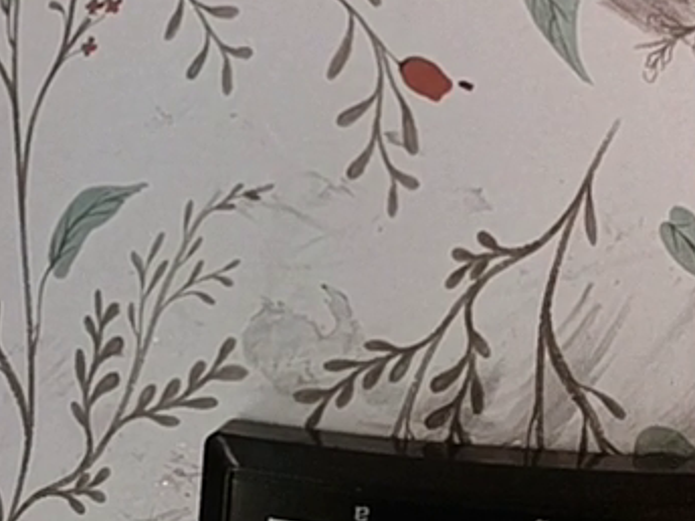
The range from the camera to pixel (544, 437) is 128 mm.
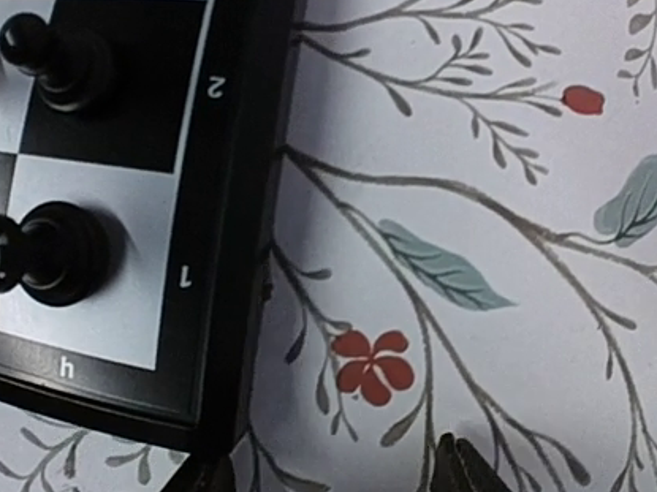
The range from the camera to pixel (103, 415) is 92 mm.
